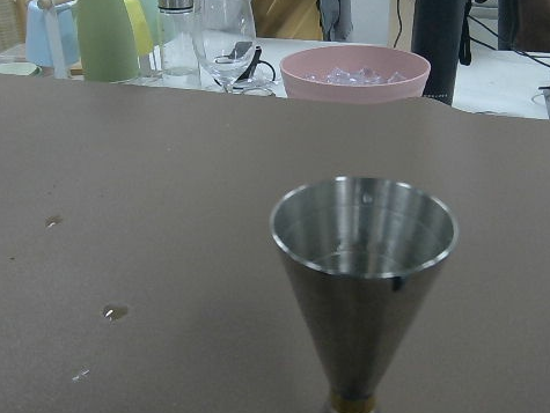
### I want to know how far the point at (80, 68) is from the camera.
around 31.8 in

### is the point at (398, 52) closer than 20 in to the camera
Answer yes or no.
no

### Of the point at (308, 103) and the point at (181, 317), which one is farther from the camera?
the point at (308, 103)

